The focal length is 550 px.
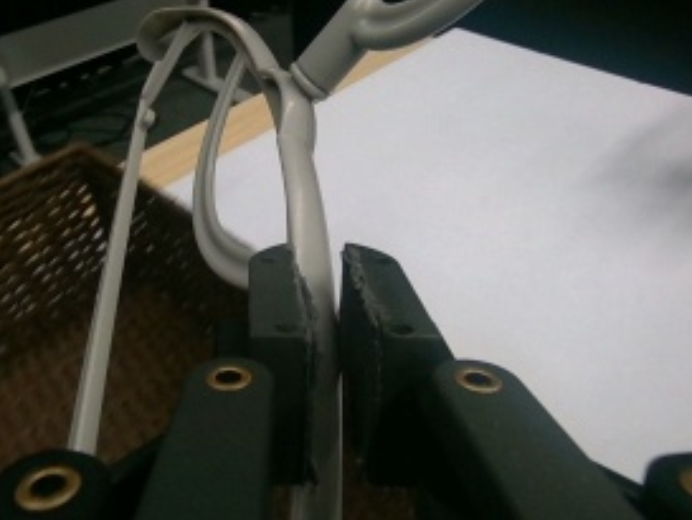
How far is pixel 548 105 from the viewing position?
660mm

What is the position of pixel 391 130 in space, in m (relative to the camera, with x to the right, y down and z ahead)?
(0.047, -0.141, 0.612)

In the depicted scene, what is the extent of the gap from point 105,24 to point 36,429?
5.782ft

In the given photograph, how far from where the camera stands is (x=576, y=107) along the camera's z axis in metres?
0.659

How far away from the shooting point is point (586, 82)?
702 mm

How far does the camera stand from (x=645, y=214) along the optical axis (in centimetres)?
52.8

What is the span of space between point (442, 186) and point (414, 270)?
120mm

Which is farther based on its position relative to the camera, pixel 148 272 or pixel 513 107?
pixel 513 107

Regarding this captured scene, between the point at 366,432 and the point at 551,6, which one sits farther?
the point at 551,6

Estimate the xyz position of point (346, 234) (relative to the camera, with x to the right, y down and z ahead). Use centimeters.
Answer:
(-0.2, -2.2, 48.7)

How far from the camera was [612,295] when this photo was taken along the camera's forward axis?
45.3 cm

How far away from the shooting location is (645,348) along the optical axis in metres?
0.417

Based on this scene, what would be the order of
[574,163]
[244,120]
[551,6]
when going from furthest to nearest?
[551,6] > [244,120] > [574,163]

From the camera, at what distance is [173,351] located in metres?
0.369

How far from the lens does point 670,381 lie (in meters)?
0.399

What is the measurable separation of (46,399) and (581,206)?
0.473m

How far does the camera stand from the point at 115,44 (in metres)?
1.784

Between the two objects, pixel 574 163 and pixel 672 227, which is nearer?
pixel 672 227

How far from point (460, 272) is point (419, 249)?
0.039m

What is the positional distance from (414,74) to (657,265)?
1.201 ft

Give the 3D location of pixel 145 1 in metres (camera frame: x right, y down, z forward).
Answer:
(-0.684, -0.886, 1.795)

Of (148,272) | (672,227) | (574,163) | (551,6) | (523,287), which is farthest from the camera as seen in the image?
(551,6)

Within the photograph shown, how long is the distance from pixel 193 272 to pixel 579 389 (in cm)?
26.7
